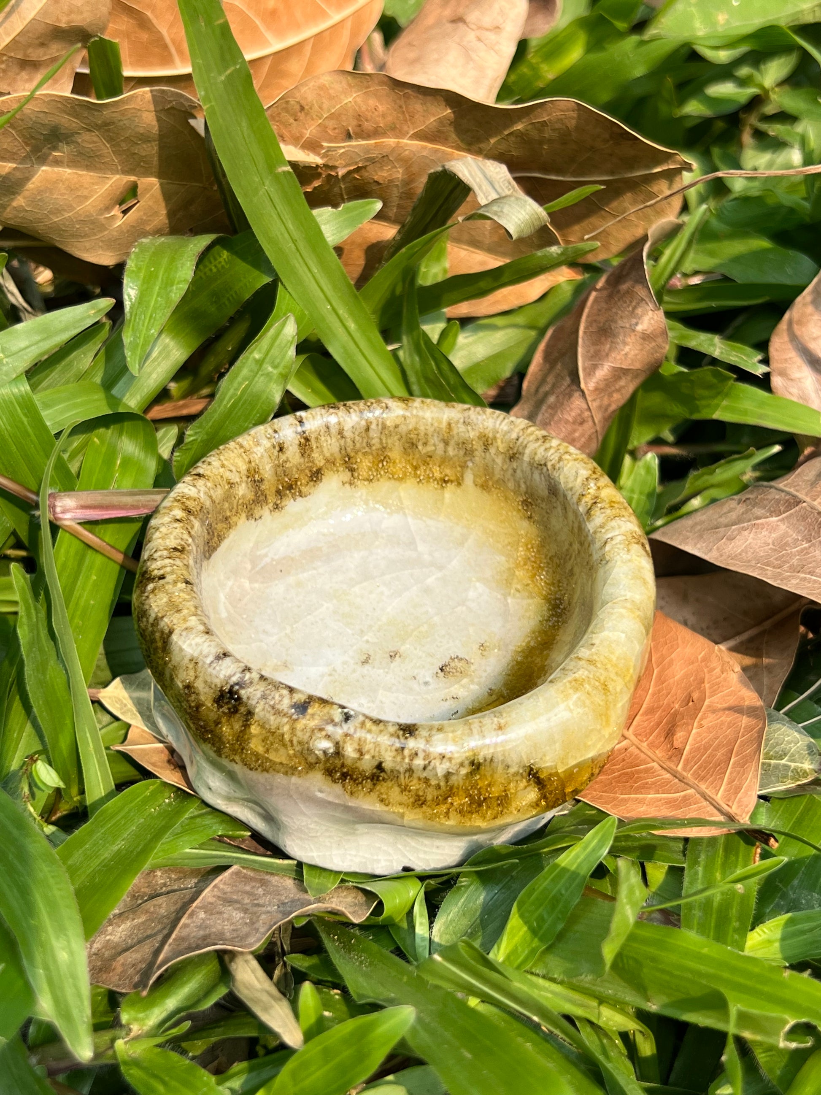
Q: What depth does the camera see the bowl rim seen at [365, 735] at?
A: 9.1 inches
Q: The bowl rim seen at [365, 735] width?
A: 3.3 inches
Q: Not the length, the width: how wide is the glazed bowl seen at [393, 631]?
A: 3.7 inches
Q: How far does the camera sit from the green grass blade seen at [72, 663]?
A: 10.2 inches
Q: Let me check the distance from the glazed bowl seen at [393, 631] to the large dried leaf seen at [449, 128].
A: 4.6 inches
